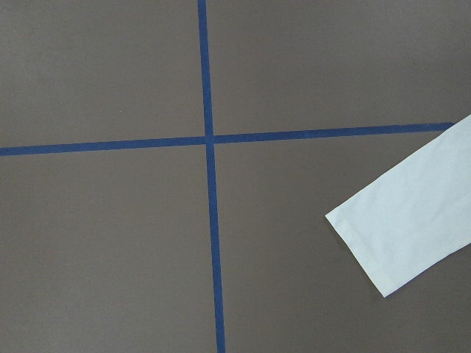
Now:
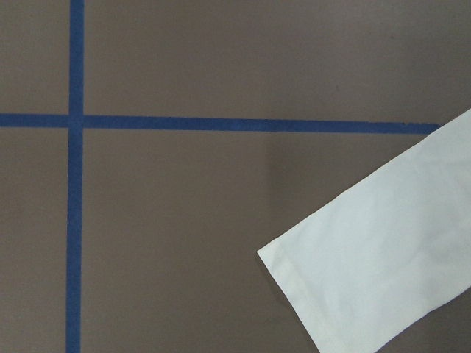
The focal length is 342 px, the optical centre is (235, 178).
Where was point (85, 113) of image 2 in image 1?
[214, 134]
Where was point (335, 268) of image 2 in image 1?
[379, 225]
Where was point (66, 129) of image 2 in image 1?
[204, 145]
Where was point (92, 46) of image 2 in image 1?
[216, 93]
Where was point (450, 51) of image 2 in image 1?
[460, 68]
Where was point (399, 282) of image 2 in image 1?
[425, 233]
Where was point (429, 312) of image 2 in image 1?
[448, 254]
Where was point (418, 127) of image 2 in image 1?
[437, 126]
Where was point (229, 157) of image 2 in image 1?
[304, 155]
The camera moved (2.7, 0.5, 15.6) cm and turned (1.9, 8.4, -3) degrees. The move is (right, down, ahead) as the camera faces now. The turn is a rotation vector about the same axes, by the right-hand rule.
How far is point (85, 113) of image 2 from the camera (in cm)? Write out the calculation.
Match in image 1: (214, 134)
Lens distortion: small
With the camera's turn undone = (214, 134) rotated by (-1.9, -8.4, 3) degrees = (165, 142)
Parallax in x = 165 - 85 = 80 px
Pixels from centre = 165 - 235 = -70 px
Depth = (focal length * move right - pixels from centre * move ahead) / parallax = (342 * 2.7 - (-70) * 15.6) / 80 = (923.4 - (-1092)) / 80 = 2015.4 / 80 = 25.2 cm
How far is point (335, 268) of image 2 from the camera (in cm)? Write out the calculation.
Match in image 1: (379, 225)
Lens distortion: small
With the camera's turn undone = (379, 225) rotated by (-1.9, -8.4, 3) degrees = (321, 240)
Parallax in y = 240 - 268 = -28 px
Pixels from centre = 240 - 178 = 62 px
Depth = (focal length * move down - pixels from centre * move ahead) / parallax = (342 * 0.5 - 62 * 15.6) / (-28) = (171 - 967.2) / (-28) = -796.2 / (-28) = 28.4 cm
